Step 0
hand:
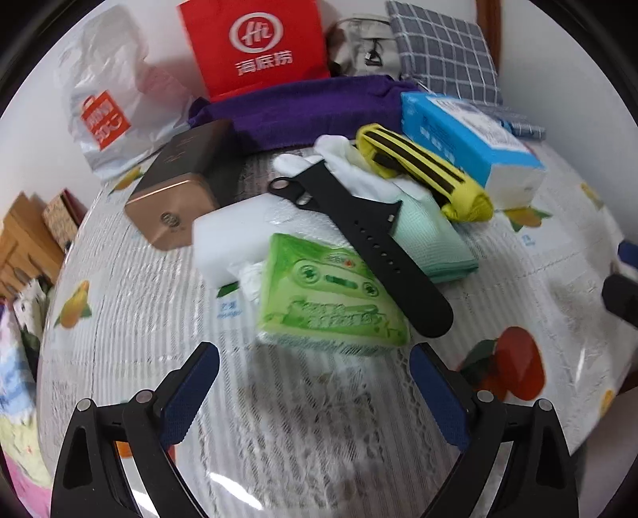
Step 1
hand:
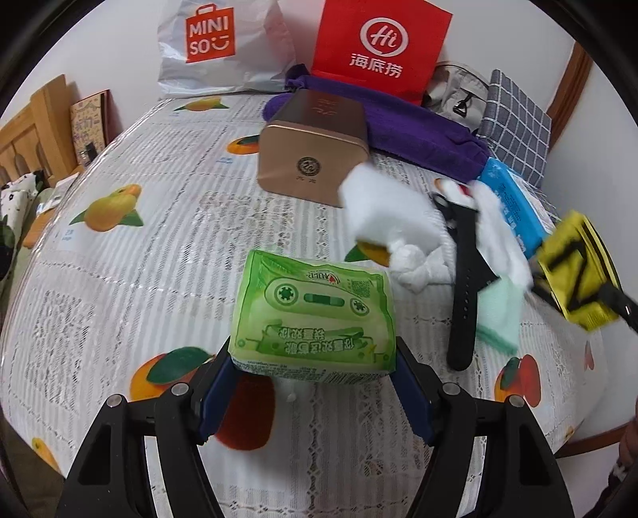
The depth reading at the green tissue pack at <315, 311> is 10.1 cm.
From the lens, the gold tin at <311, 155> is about 16.4 cm away.
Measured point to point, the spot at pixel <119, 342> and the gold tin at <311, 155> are 18.2 cm apart.
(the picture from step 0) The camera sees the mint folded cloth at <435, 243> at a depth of 13.7 cm.
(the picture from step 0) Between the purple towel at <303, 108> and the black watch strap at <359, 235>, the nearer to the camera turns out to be the black watch strap.
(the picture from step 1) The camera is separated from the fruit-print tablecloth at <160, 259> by 14.5 cm.
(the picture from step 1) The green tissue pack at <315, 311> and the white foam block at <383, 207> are 9.5 cm apart.
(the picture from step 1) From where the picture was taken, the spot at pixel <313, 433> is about 11.0 cm away.
